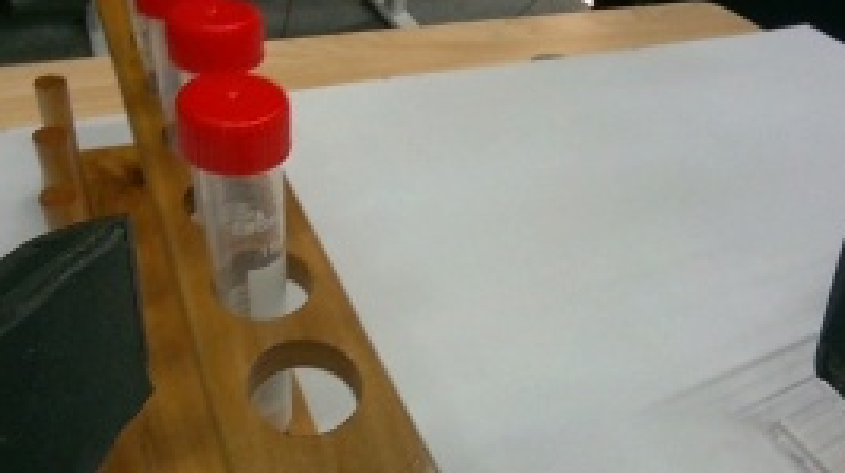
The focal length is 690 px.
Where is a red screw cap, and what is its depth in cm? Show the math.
Location: (230, 103)
Opposite edges: (179, 123), (287, 123)
Size in pixels = 287 - 179 = 108 px
Real size ≈ 2.0 cm
Depth = focal length * real size / size in pixels = 690 * 2.0 / 108 = 12.8 cm
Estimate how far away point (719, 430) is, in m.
0.25
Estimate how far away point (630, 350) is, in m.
0.27
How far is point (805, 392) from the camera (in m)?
0.27
